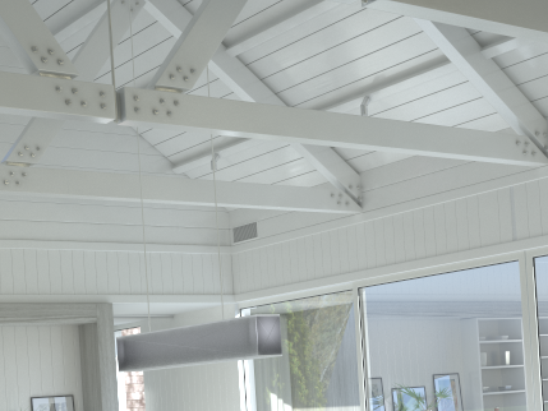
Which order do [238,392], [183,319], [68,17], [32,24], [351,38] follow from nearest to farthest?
[32,24]
[351,38]
[68,17]
[238,392]
[183,319]

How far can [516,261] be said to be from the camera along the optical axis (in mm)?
9715

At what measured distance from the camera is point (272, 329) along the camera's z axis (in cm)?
749

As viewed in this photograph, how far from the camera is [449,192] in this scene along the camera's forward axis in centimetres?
1036

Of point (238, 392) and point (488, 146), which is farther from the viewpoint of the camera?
point (238, 392)

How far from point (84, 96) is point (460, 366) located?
4.76m

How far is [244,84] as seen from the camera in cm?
1067

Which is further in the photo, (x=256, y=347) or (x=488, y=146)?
(x=488, y=146)

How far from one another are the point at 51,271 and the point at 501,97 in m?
5.00

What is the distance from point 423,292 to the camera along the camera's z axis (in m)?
10.6

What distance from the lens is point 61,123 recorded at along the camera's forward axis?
9450 millimetres

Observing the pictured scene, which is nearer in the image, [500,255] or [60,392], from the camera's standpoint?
[500,255]

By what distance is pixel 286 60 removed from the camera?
411 inches

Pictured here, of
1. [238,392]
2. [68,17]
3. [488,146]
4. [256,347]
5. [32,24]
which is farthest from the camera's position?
[238,392]

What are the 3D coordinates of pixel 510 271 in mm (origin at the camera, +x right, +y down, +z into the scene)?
(2030, 570, 9767)

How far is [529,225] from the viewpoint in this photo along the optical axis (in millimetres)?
9598

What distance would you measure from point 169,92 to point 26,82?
0.98 meters

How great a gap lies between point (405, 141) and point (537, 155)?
1466 millimetres

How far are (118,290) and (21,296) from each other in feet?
3.75

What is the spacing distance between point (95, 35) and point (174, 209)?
10.8ft

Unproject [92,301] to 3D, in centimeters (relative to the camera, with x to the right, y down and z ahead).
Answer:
(-192, 101, 1187)

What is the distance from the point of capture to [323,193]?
36.2 feet

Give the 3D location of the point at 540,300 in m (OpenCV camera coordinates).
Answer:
(2.23, 0.80, 9.47)
